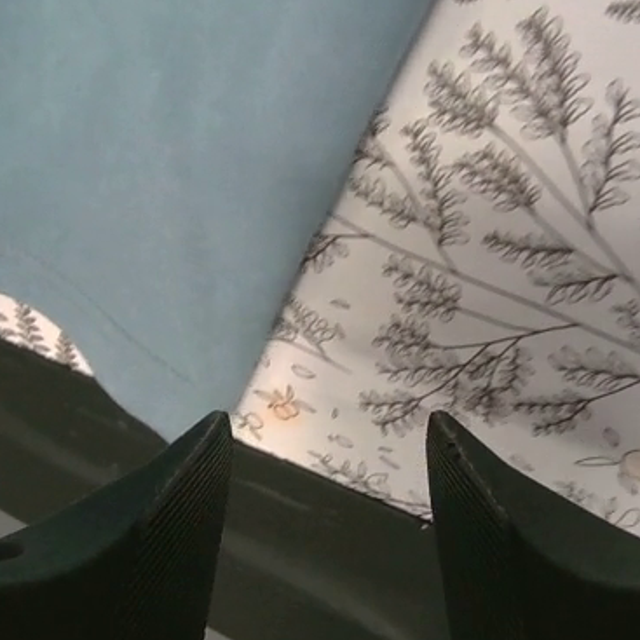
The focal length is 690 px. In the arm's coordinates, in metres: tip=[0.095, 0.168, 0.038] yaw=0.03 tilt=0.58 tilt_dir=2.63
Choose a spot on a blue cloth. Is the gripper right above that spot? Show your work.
Blue cloth: pixel (98, 112)
Going straight down, the gripper lands at: (384, 361)
Offset right in the image ≈ -0.080 m
Offset up in the image ≈ 0.051 m
Image right, in the arm's axes = (cos(yaw), sin(yaw)) = (cos(0.03), sin(0.03)) = (1.000, 0.030)
Image up, in the arm's axes = (-sin(yaw), cos(yaw)) = (-0.030, 1.000)
Move = offset right × image right + offset up × image up = -0.080 × (1.000, 0.030) + 0.051 × (-0.030, 1.000) = (-0.082, 0.049) m
Goal = tip + move = (0.095, 0.168) + (-0.082, 0.049) = (0.013, 0.217) m
Length of the move = √((-0.082)² + 0.049²) = 0.096 m
Lined up (within 0.02 m)? 0.096 ≥ 0.02, so no
